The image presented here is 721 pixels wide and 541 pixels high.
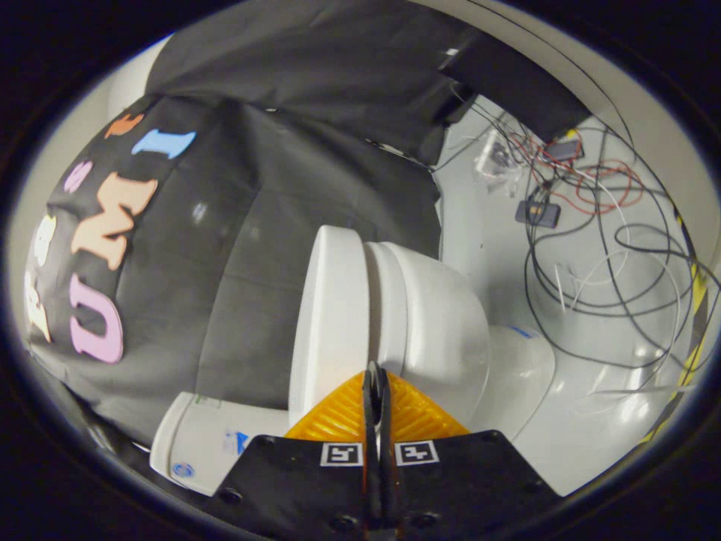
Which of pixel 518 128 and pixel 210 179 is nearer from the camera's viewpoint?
pixel 518 128

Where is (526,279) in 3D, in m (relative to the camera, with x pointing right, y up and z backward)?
(0.354, -0.017, -0.440)

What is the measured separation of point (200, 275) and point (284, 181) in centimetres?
46.6

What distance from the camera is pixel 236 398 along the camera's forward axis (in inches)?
23.34

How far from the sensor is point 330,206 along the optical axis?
2.779 ft

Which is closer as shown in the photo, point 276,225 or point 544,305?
point 544,305

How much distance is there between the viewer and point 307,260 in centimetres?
78.2

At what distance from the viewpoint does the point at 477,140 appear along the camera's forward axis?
2.417ft

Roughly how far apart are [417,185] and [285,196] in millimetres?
561

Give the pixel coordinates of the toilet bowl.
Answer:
[438, 315]

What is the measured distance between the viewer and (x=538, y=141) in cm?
41.6

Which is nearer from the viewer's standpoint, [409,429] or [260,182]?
[409,429]

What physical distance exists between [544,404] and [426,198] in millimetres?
953

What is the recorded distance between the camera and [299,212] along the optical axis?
80.4 centimetres

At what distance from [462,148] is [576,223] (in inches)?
27.72

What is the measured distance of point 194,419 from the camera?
0.324 meters

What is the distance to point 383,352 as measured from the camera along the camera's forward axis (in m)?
0.141

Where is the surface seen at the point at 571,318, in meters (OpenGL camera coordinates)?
(0.362, -0.090, -0.301)
